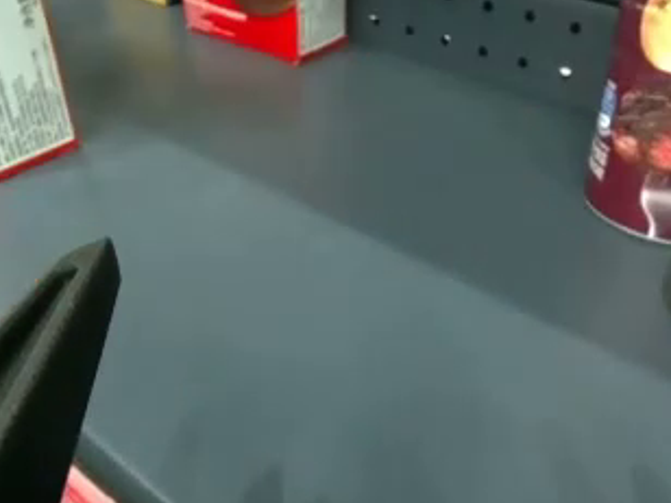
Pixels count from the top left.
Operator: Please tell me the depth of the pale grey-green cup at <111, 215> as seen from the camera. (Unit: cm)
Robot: There isn't a pale grey-green cup in this view.
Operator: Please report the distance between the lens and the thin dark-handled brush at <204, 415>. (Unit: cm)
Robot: This image doesn't seem to have a thin dark-handled brush in it.
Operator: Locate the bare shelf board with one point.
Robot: <371, 397>
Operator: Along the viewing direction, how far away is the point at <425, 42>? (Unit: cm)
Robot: 40.0 cm.
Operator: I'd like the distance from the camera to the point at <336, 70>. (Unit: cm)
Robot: 40.3 cm.
